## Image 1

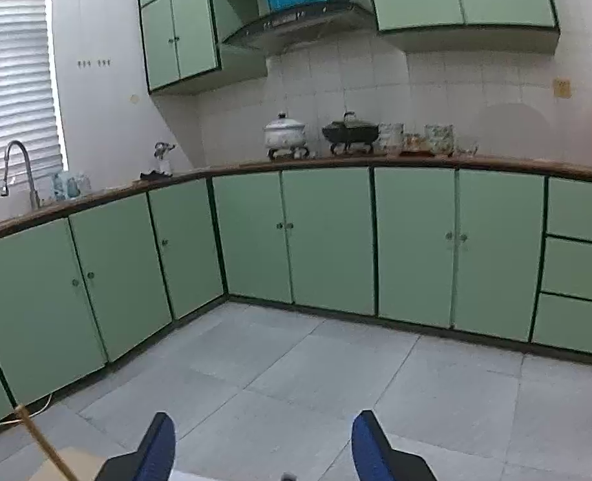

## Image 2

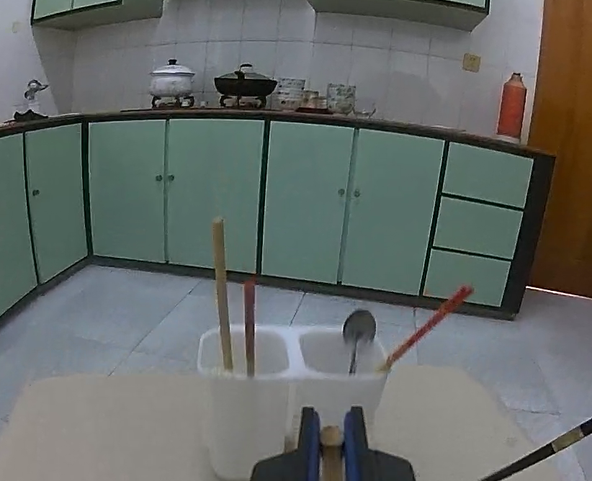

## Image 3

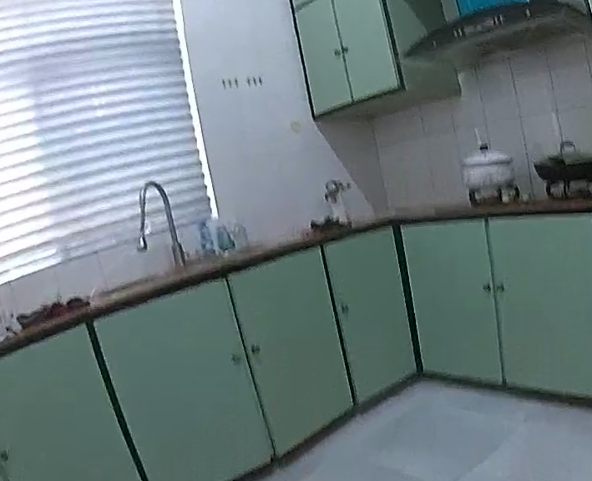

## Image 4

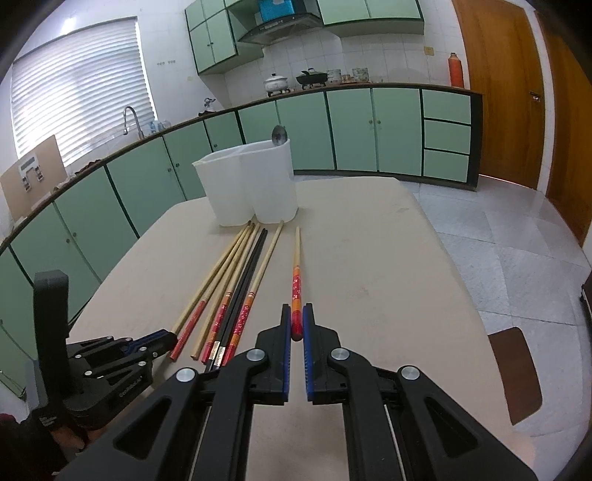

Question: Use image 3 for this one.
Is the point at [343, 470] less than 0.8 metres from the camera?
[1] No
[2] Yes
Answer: [1]

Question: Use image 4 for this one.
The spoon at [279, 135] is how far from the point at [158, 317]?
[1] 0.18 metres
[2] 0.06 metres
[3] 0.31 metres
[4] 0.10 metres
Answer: [3]

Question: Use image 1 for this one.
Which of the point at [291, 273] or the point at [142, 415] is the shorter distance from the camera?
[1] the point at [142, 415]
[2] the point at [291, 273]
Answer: [1]

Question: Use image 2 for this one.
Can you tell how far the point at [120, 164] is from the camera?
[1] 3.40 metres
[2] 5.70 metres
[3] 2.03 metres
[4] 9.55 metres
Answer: [3]

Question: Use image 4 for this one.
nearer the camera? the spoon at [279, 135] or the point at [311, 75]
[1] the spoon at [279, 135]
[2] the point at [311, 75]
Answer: [1]

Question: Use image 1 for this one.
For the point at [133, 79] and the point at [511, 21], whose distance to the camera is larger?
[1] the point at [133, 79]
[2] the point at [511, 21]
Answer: [1]

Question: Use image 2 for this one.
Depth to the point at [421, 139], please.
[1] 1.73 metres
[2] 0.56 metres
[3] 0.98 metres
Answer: [1]

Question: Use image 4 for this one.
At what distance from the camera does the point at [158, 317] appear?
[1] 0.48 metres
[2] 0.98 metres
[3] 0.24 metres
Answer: [3]

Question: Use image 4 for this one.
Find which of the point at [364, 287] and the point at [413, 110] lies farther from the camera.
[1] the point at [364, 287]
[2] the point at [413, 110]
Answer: [2]

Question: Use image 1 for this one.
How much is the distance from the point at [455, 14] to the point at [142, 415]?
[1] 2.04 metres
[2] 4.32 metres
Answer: [1]

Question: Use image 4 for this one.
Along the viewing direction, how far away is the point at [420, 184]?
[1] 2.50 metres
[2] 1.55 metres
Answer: [2]

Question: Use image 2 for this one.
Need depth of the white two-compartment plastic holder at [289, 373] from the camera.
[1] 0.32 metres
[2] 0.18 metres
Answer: [1]

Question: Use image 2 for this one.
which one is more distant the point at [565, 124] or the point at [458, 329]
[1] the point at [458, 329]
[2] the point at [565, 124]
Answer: [2]

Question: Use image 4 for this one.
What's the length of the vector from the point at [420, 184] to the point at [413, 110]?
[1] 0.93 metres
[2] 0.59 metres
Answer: [2]

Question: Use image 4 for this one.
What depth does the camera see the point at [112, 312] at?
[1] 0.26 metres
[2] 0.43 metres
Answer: [1]

